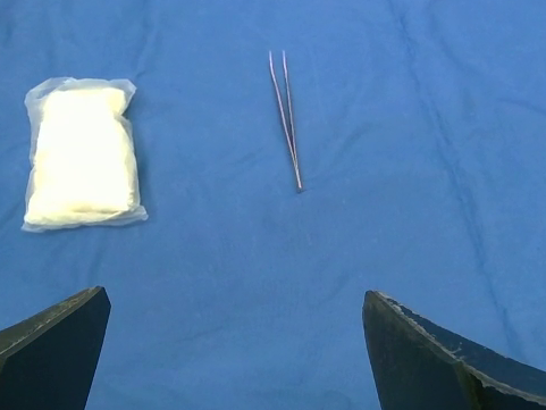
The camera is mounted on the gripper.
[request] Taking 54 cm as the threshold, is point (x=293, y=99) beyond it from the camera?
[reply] No.
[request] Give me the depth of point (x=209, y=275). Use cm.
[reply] ~31.5 cm.
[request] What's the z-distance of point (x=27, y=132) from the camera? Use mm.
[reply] ~353 mm.
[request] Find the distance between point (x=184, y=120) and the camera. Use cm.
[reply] ~35.3 cm.
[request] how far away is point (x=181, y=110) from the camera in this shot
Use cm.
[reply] ~35.6 cm.
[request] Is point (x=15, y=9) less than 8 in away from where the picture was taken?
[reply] No.
